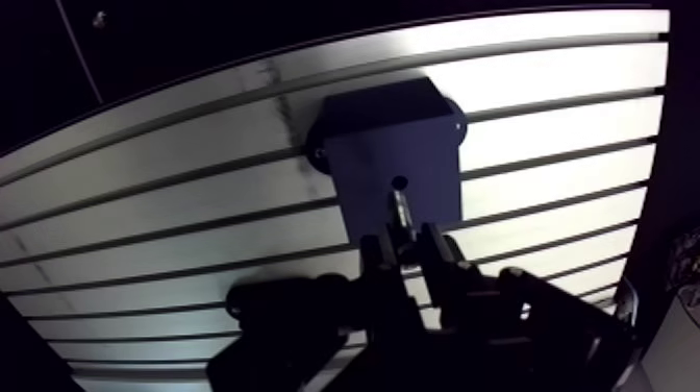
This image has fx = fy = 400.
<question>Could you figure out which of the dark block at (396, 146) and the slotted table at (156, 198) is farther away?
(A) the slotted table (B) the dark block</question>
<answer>A</answer>
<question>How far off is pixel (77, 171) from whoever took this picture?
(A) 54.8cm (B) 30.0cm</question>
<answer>B</answer>
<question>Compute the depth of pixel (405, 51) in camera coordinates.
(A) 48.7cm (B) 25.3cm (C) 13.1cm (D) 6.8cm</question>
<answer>B</answer>
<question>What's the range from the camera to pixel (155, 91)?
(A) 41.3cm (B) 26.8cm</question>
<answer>B</answer>
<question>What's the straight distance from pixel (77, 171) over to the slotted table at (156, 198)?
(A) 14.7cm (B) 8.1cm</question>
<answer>B</answer>
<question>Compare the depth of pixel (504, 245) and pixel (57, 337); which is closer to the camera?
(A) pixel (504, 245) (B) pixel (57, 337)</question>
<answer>A</answer>
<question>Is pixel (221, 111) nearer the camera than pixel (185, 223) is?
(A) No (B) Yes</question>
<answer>B</answer>
